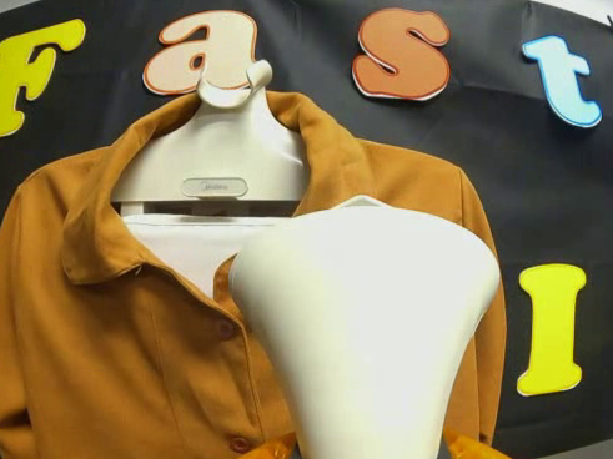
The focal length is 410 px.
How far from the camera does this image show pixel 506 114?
73.1 centimetres

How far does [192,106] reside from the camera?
29.9 centimetres

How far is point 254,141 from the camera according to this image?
287mm

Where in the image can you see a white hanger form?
[216,152]

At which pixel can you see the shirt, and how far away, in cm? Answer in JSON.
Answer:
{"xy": [114, 352], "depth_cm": 25.3}

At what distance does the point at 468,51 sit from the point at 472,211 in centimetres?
65.1

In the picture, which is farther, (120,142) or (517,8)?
(517,8)

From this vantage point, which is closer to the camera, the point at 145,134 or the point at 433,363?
the point at 433,363

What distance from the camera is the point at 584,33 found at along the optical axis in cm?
77.6

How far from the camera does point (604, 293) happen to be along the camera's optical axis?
2.330 feet

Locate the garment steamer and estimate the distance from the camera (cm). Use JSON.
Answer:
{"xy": [363, 339], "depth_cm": 11.1}

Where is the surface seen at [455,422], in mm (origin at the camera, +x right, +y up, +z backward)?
(98, -152, -238)

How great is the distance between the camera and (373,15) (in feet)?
2.430

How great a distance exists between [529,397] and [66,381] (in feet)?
2.692

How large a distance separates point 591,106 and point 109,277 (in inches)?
38.89

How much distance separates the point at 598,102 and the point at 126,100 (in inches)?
40.88

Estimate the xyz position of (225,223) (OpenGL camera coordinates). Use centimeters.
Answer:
(-5.4, 0.5, -26.8)

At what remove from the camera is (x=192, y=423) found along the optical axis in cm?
23.5

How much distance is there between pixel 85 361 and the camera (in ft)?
0.825

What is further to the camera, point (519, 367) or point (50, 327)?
point (519, 367)
